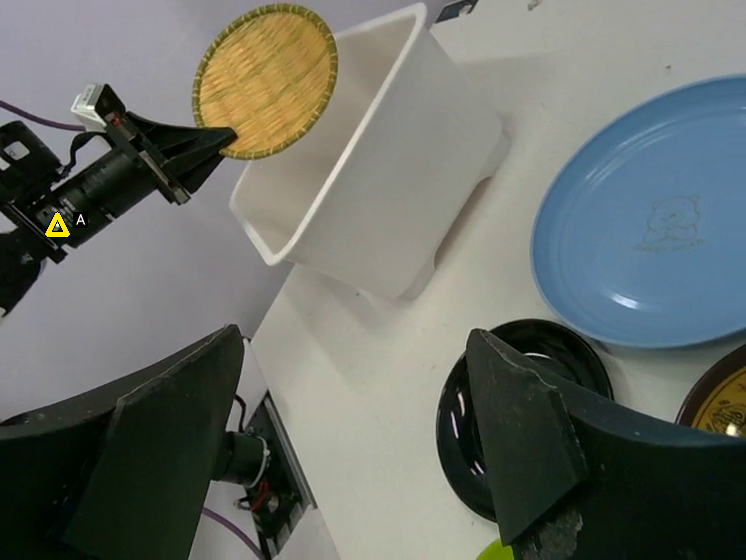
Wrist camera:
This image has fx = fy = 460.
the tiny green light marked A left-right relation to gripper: left
